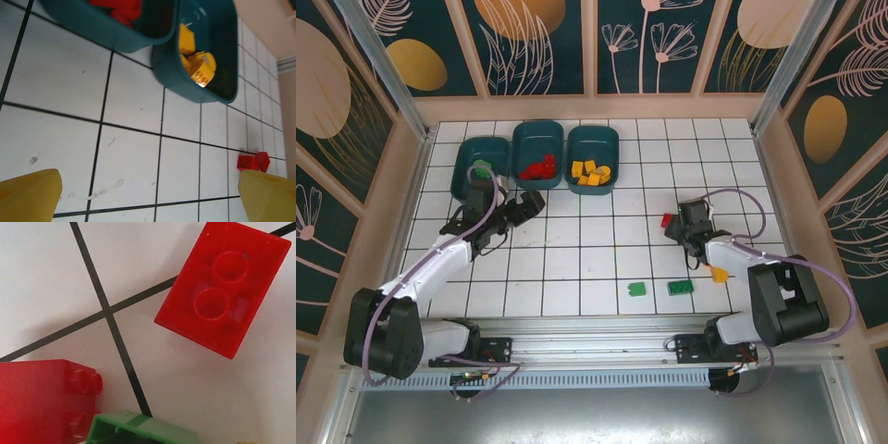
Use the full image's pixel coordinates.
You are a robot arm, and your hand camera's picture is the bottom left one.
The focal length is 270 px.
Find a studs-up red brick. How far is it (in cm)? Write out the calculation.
Location: (223, 285)
Edge pixels: (193, 341), (250, 227)
Size in the image = √((250 − 193)² + (341 − 227)²) = 127 px
Real size ≈ 4.7 cm
Depth = focal length × real size ÷ size in the image = 270 × 4.7 ÷ 127 = 10.0 cm
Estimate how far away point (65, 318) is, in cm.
13.4
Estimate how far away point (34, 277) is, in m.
0.14
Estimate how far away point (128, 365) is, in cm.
12.4
